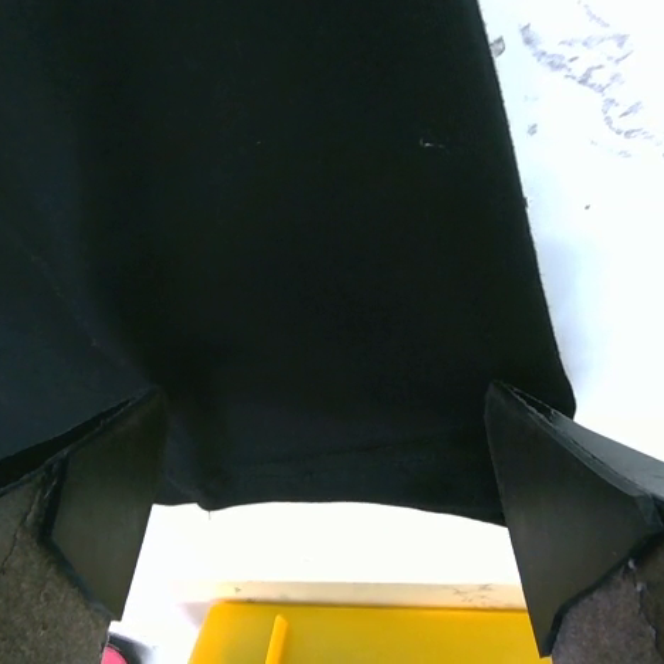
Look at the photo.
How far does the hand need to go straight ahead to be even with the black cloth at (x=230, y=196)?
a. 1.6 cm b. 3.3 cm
a. 1.6 cm
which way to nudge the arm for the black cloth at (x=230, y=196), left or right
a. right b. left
b. left
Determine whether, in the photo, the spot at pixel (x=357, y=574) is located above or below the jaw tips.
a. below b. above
a. below
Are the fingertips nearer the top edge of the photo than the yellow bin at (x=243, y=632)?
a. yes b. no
a. yes
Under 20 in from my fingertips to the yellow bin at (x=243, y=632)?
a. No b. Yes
b. Yes
